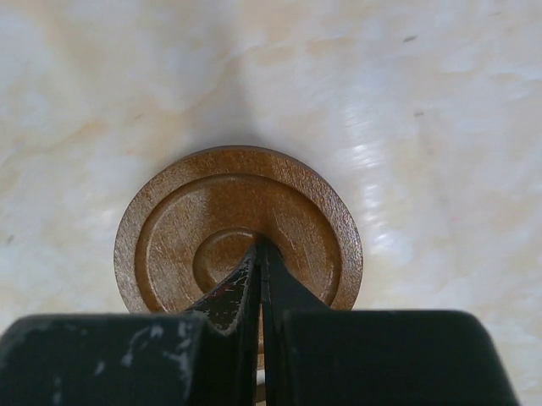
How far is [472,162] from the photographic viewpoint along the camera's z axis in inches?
5.60

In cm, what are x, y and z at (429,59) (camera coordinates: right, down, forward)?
(6.2, -5.7, 12.9)

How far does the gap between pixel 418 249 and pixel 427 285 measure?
0.070ft

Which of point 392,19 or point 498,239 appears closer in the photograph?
point 392,19

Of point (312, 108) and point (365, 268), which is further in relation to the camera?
point (365, 268)

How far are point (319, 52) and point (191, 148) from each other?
64 millimetres

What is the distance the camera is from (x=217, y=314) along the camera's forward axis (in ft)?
0.244

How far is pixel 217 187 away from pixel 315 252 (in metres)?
0.052

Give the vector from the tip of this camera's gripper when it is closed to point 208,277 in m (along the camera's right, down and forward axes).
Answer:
(-0.025, 0.013, 0.005)

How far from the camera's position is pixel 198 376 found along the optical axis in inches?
1.19

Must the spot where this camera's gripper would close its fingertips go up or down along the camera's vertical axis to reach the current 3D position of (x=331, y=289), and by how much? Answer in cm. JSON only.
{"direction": "down", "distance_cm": 1.9}

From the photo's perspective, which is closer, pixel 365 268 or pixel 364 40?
pixel 364 40

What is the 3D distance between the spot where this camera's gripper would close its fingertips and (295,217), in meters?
0.021

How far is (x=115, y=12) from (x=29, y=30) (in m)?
0.034

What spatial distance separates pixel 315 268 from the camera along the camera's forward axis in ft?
0.497

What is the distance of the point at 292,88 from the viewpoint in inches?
5.20

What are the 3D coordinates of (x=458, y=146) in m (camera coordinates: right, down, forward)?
(0.080, -0.025, 0.140)

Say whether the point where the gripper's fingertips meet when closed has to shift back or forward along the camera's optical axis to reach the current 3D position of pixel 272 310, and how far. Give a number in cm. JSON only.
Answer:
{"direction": "back", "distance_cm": 7.2}

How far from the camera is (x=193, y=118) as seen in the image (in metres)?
0.136

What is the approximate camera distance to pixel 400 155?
14.1cm

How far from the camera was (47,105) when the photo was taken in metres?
0.134

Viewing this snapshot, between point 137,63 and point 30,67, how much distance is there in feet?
0.139

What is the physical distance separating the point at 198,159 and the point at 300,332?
0.112 meters

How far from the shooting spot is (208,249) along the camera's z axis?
150 millimetres

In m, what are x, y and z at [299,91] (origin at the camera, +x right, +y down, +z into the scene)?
(0.011, -0.046, 0.133)
